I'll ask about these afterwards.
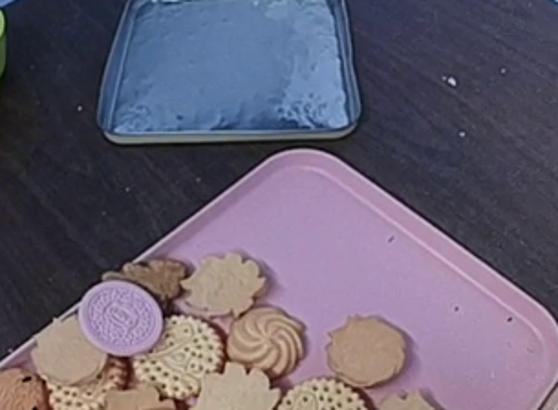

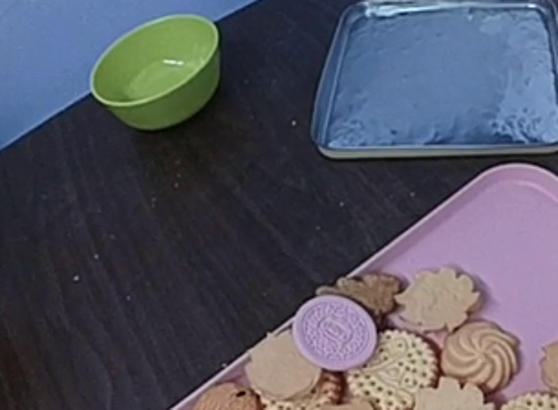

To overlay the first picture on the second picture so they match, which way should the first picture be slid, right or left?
right
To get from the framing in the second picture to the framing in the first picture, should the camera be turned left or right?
right
